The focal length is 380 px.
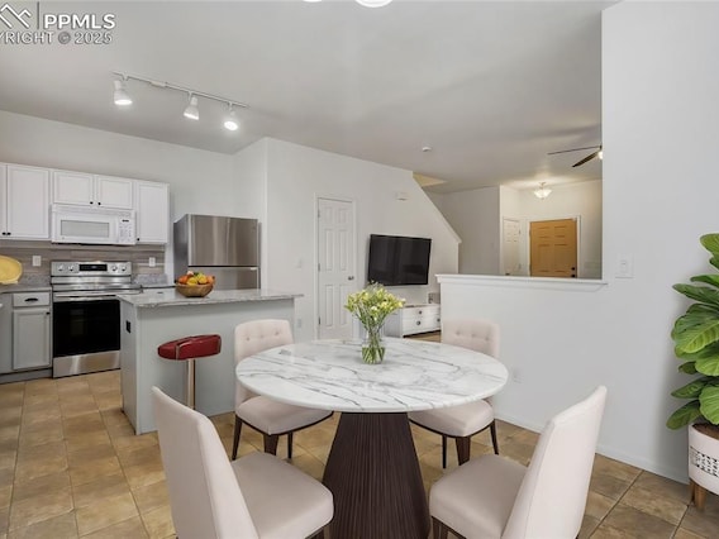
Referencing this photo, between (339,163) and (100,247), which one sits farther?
(339,163)

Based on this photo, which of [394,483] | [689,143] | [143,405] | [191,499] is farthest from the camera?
[143,405]

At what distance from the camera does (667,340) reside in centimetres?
216

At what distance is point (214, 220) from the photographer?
15.2 feet

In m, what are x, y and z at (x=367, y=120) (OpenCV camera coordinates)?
(0.09, -1.64, 4.22)

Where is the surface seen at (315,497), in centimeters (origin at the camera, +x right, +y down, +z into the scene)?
(-14, 76, 126)

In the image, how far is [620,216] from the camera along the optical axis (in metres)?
2.33

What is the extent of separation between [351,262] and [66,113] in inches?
147

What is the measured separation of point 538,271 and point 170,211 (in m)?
6.93

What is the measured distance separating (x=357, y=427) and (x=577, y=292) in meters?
1.85

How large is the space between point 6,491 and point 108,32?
113 inches

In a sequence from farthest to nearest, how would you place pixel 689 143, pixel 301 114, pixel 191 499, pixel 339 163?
pixel 339 163
pixel 301 114
pixel 689 143
pixel 191 499

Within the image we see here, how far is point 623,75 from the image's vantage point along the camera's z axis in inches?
91.0

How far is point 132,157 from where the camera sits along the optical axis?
4845 millimetres

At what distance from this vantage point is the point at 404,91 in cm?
351

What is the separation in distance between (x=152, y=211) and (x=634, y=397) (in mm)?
5105

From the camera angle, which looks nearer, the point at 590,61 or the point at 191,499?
the point at 191,499

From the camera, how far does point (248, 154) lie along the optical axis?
17.1 ft

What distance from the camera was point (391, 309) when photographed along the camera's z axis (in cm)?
173

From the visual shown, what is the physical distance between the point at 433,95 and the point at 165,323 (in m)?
3.06

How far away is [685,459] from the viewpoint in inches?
83.6

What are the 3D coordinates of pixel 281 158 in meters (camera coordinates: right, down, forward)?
(-1.00, -1.42, 4.92)

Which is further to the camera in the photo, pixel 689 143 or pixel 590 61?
pixel 590 61
